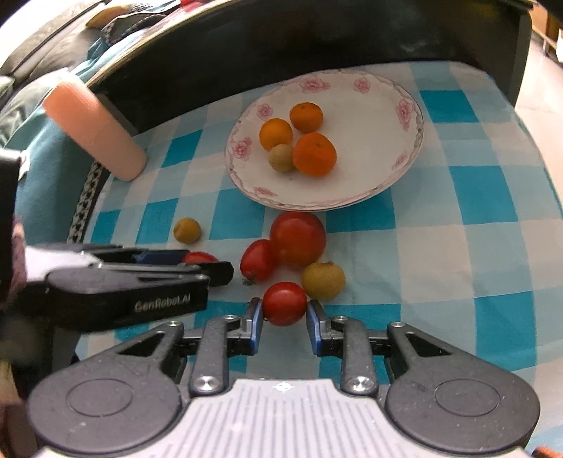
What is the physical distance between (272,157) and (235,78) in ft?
0.572

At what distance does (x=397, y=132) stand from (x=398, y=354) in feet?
0.650

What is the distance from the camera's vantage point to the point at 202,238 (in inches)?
9.78

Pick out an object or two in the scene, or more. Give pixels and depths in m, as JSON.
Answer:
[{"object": "brown fruit", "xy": [323, 280], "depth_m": 0.172}, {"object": "small round tomato", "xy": [285, 304], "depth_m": 0.133}, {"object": "big tomato", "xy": [297, 239], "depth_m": 0.178}, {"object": "medium tomato", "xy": [258, 260], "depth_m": 0.195}, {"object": "flowered plate", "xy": [369, 141], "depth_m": 0.217}]

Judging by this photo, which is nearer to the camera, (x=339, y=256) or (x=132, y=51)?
(x=339, y=256)

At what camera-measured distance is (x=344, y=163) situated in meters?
0.218

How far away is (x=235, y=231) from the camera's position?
0.781 ft

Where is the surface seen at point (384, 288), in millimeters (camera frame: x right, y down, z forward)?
(72, 31, 175)

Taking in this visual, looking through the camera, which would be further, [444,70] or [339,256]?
[444,70]

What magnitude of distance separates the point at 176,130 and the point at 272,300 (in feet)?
1.106

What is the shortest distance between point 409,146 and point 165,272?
0.648 ft

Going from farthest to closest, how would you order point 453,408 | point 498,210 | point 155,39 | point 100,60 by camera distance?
point 100,60
point 155,39
point 498,210
point 453,408

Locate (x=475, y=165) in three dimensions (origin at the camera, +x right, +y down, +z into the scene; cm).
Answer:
(17.2, -7.2, 17.9)

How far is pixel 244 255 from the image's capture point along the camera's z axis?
0.657 ft

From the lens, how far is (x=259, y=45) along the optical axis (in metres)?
0.247

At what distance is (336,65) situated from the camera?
268 mm

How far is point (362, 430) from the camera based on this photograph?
0.041m

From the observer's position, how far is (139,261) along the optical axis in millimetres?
185
